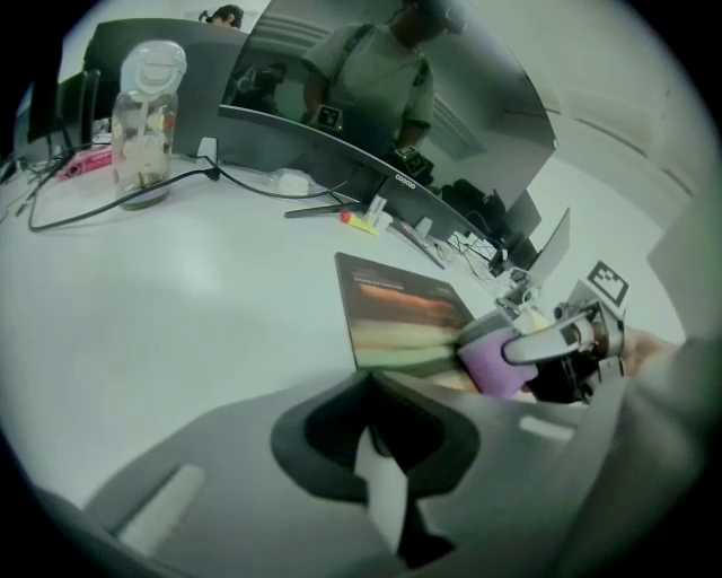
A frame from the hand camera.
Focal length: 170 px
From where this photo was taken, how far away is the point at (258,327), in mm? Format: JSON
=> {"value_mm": 104}
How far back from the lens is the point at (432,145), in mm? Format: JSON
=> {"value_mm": 225}
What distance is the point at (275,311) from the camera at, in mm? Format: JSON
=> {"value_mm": 119}
